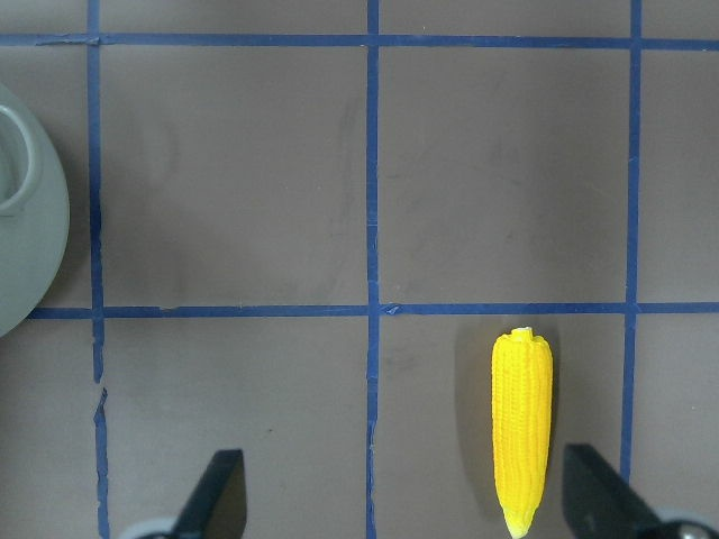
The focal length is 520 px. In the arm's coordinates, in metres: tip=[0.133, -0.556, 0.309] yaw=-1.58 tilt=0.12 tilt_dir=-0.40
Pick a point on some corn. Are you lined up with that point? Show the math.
Corn: pixel (520, 354)
Spot straight below the gripper: (363, 337)
Error right in the image ~ 0.128 m
Error up in the image ~ -0.013 m
Image right, in the arm's axes = (cos(yaw), sin(yaw)) = (cos(-1.58), sin(-1.58)) = (-0.009, -1.000)
Image up, in the arm's axes = (-sin(yaw), cos(yaw)) = (1.000, -0.009)
Move = error right * image right + error up * image up = 0.128 * (-0.009, -1.000) + (-0.013) * (1.000, -0.009) = (-0.014, -0.128) m
Goal = tip + move = (0.133, -0.556) + (-0.014, -0.128) = (0.119, -0.684) m
Length of the move = sqrt((-0.014)**2 + (-0.128)**2) = 0.129 m
Lined up (within 0.02 m)? 0.129 >= 0.02, so no
